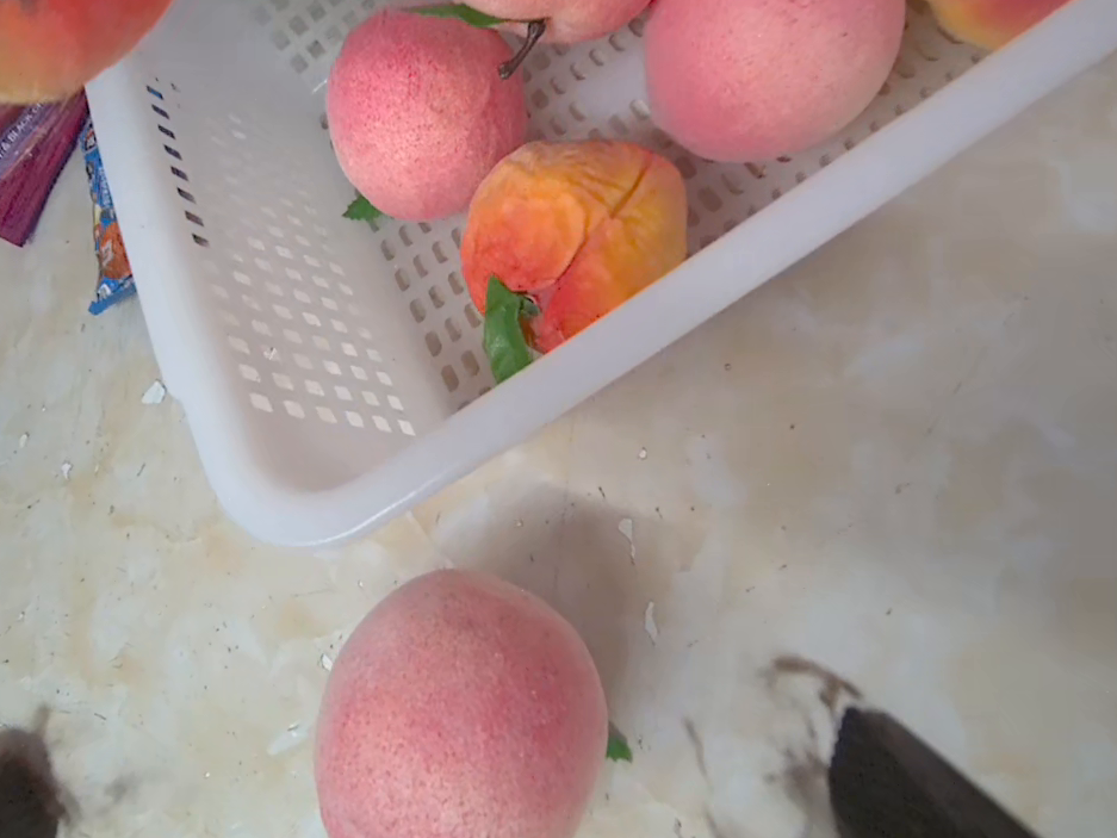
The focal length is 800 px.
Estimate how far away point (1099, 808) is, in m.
0.206
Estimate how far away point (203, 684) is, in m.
0.315
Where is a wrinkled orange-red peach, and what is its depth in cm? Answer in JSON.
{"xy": [17, 47], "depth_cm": 17.4}
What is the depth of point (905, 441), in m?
0.250
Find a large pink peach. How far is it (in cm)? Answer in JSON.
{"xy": [461, 727], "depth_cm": 19.6}
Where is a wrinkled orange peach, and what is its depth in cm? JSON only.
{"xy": [581, 210], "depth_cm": 23.9}
